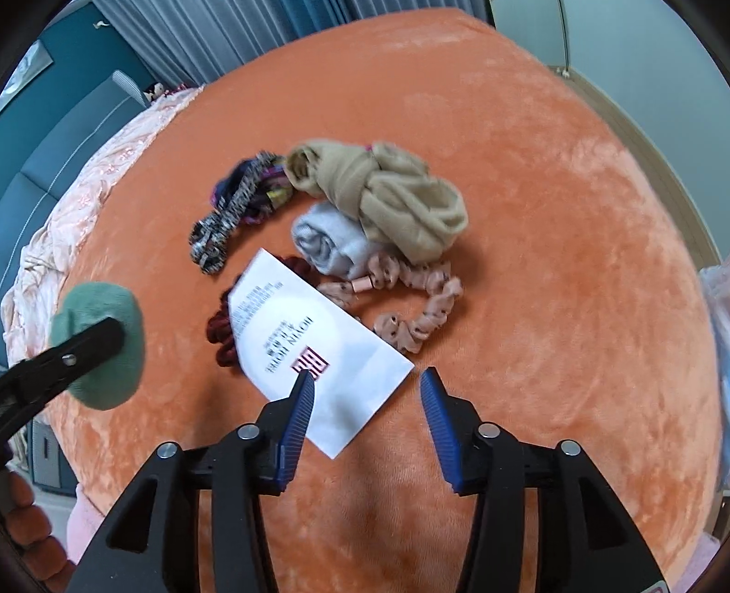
Question: the point at (229, 383) further from lens than the point at (527, 508)
(Y/N)
Answer: Y

Question: What distance is the white paper packet located at (314, 352) from the camera at? I need it in mm.
Answer: 147 mm

Question: Tell me: the knotted tan stocking located at (393, 200) or the point at (200, 338), which is nearer the camera?
Answer: the knotted tan stocking located at (393, 200)

Question: Find out if the point at (487, 188) is farther than 450 mm from the camera
(Y/N)
Answer: N

Question: Between the knotted tan stocking located at (393, 200) and the point at (229, 383), how far is it? I need it in mm.
Answer: 162 mm

